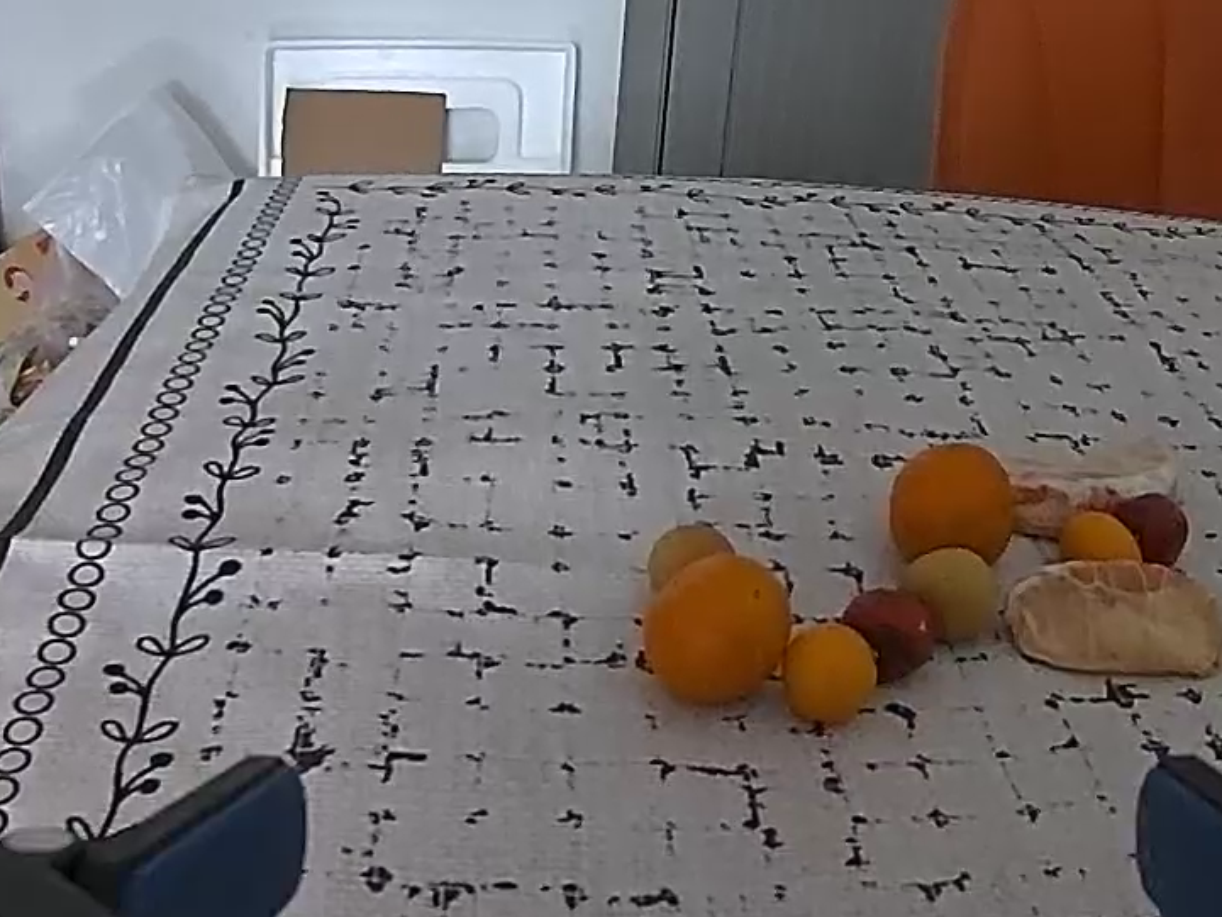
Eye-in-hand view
With the peeled citrus segment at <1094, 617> as the reference, the small orange at <717, 624> lies to the left in the picture.
To reach the brownish fruit at <895, 624>, the peeled citrus segment would have to move horizontally in the image, toward the left.
